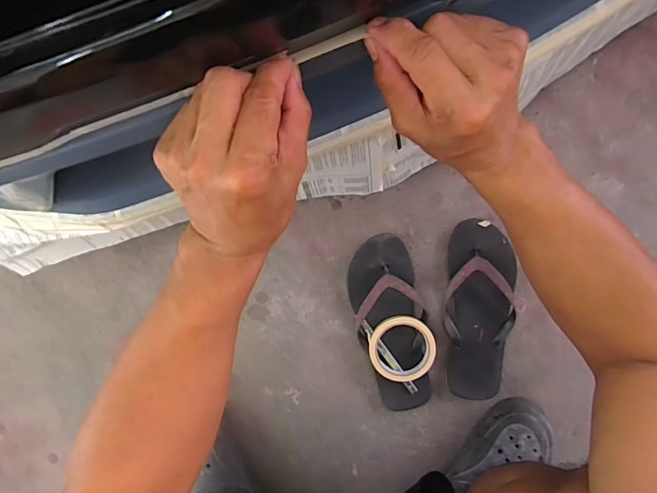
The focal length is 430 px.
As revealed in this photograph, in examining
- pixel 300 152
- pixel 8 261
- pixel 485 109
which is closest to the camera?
pixel 485 109

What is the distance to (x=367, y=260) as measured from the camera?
650mm

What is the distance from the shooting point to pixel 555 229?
1.023 ft

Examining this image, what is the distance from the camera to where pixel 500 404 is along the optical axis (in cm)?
63.3

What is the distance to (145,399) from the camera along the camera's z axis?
11.00 inches

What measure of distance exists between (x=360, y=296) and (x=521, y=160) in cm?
37.1

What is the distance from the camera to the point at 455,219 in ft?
2.123

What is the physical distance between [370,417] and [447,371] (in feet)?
0.479

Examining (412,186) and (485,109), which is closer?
(485,109)

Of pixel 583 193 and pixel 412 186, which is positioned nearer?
pixel 583 193

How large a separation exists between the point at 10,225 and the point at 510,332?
2.226 feet

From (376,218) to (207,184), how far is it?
44.4 centimetres

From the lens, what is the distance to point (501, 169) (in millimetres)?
315

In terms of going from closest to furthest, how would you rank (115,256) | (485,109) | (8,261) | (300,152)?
(485,109)
(300,152)
(8,261)
(115,256)

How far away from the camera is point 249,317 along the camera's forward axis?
0.689m

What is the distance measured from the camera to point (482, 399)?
25.12 inches

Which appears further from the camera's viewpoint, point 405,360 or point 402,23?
point 405,360

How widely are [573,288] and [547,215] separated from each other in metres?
0.061

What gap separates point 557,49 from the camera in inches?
18.60

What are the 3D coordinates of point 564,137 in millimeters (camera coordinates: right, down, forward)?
(356, -162, 638)

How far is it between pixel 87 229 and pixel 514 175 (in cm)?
46.5

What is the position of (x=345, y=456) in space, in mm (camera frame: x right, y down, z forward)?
(29, 346, 675)

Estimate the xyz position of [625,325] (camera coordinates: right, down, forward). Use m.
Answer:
(0.220, 0.059, 0.301)
